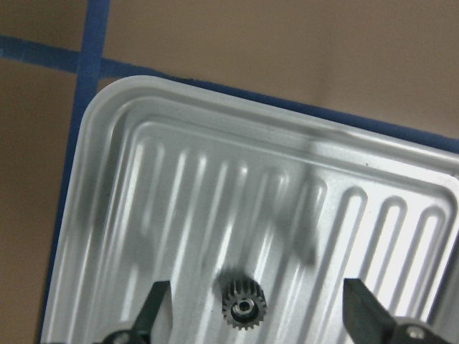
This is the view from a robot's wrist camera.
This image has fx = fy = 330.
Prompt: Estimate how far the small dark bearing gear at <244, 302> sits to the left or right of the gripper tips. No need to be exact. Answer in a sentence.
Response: My estimate is 5 mm to the left.

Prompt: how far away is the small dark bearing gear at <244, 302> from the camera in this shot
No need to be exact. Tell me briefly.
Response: 162 mm from the camera.

